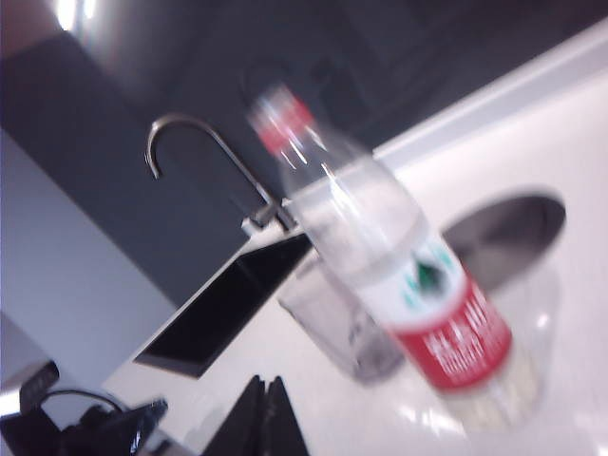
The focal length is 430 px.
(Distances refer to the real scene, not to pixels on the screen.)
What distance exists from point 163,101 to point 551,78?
0.946 metres

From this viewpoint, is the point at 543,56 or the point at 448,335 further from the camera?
the point at 543,56

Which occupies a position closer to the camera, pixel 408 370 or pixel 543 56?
pixel 408 370

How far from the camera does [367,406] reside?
35.7 cm

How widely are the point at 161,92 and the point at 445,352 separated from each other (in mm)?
1126

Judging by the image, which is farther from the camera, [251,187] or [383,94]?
[251,187]

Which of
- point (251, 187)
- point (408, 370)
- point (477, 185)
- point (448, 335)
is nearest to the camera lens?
point (448, 335)

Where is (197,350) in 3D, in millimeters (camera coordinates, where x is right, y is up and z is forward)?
(-206, -226, 793)

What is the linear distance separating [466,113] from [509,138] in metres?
0.106

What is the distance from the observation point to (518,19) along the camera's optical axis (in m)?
0.597

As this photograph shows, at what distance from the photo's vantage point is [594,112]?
50.9cm

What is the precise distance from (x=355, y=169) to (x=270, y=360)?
1.306ft

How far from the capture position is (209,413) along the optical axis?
0.541m

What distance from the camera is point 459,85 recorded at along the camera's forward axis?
2.306 feet

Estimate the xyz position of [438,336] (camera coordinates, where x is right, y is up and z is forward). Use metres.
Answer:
(0.070, -0.059, 0.234)

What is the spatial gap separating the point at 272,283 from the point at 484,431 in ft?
1.892

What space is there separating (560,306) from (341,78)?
624 mm

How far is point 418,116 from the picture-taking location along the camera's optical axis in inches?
30.78

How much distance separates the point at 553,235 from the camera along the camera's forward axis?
0.379m

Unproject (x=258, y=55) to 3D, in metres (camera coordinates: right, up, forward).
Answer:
(-0.104, 0.354, 0.896)

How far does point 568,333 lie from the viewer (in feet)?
0.933

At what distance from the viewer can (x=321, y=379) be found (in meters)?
0.435

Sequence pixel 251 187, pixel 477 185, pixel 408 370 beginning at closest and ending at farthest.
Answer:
1. pixel 408 370
2. pixel 477 185
3. pixel 251 187
